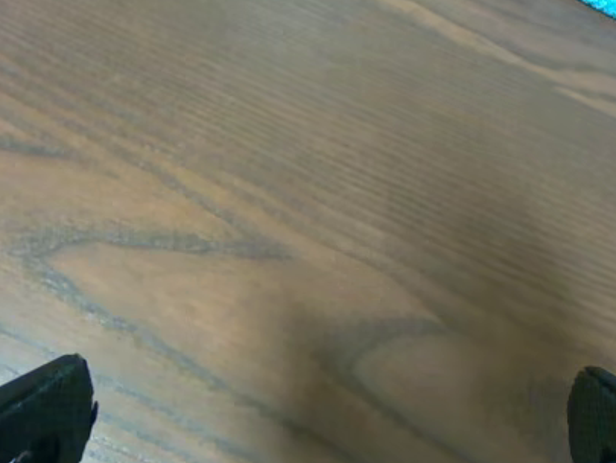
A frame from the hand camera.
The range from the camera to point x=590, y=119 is 29.9 cm.
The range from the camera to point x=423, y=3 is 31.7 cm.
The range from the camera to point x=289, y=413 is 20.3 cm.
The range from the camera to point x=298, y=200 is 24.3 cm.
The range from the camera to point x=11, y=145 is 23.0 cm.
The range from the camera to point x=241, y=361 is 20.8 cm.
